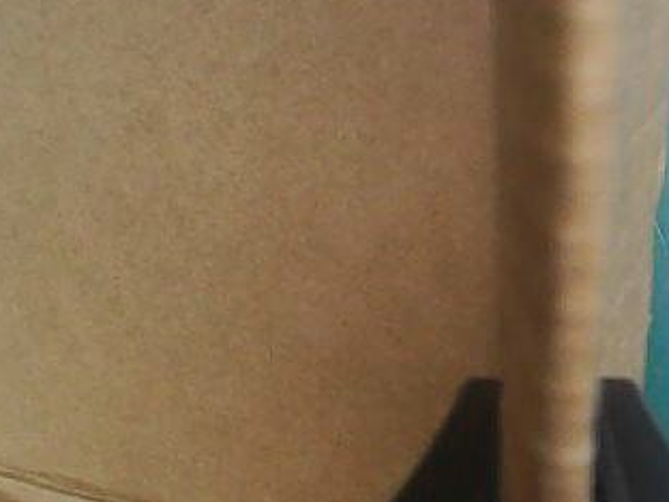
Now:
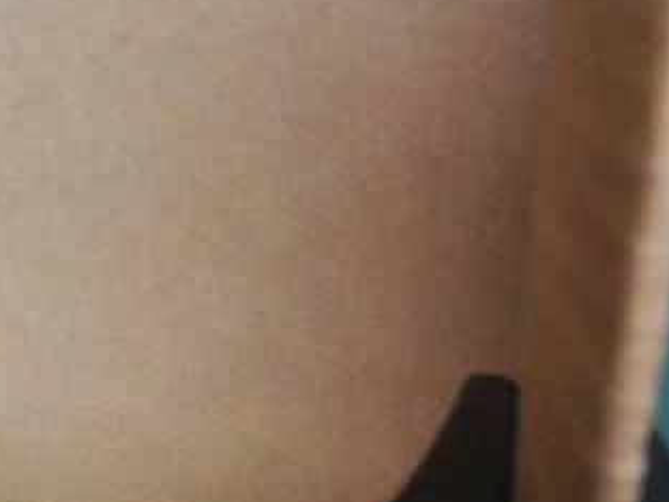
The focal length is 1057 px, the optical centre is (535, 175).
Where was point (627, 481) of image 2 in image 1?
on the gripper
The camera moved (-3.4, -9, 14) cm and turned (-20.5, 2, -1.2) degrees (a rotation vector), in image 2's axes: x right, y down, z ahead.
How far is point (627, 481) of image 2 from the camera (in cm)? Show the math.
Match in image 1: it moves with the camera, so can't triangulate
Estimated depth ≈ 9.4 cm
